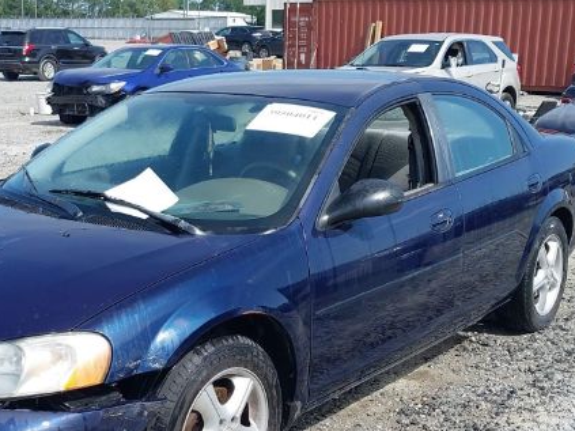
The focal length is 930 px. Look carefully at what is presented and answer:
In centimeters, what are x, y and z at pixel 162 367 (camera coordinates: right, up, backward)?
(-41, -50, -304)

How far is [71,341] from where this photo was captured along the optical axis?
290cm

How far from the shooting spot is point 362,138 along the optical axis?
4.17 metres

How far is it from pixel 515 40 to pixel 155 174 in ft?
68.9

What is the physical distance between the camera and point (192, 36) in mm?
31108

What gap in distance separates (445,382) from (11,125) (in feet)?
43.3

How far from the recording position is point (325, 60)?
25.5 metres

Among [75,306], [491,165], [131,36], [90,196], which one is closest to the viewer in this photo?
[75,306]

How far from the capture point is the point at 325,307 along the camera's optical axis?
3.74 m

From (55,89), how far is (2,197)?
41.9ft

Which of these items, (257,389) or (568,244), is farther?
(568,244)

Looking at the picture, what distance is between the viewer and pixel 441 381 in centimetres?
497

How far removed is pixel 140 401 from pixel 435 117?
236 cm

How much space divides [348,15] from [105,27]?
46.4m

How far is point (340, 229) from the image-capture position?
3853 millimetres

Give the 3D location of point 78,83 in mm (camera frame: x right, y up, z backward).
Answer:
(-3661, 2309, -16178)

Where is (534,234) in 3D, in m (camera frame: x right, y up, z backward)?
(1.40, -0.11, -5.44)

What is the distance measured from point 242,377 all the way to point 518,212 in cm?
239

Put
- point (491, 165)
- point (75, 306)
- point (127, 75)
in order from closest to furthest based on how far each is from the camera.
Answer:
1. point (75, 306)
2. point (491, 165)
3. point (127, 75)

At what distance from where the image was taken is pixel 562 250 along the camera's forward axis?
233 inches

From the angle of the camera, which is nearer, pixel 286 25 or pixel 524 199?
pixel 524 199

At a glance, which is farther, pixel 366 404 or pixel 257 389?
pixel 366 404

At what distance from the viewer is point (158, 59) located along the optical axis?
58.1ft
